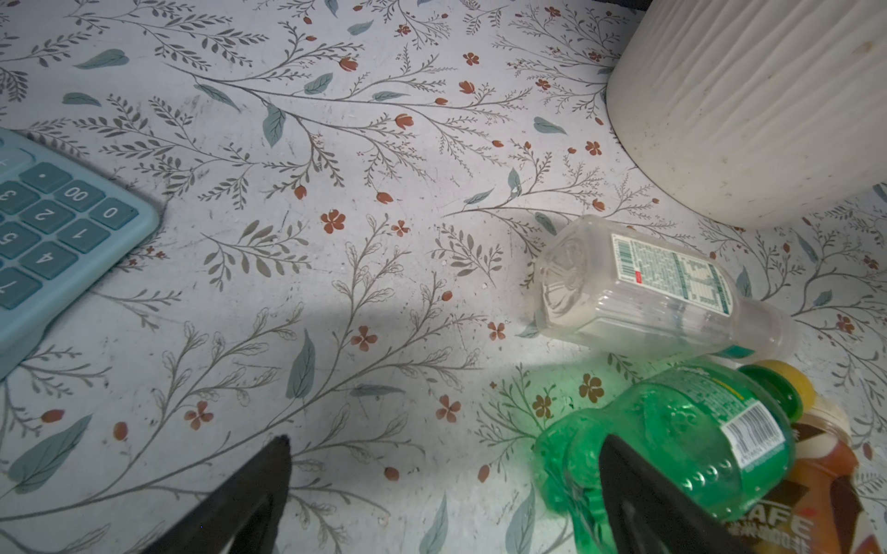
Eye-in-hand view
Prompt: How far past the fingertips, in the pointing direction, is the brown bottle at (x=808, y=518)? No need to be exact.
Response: 2 cm

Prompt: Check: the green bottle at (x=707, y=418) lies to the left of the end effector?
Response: no

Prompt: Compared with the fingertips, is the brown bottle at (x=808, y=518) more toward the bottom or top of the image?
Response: bottom

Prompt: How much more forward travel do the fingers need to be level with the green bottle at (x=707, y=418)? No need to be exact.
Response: 4 cm

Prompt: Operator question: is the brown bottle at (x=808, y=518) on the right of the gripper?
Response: yes

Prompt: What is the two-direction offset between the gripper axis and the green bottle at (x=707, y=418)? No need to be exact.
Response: right by 12 cm; down by 3 cm

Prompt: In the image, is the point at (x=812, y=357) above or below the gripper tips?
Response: above

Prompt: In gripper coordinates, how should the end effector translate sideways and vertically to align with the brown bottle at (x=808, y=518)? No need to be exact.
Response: right by 17 cm; down by 7 cm

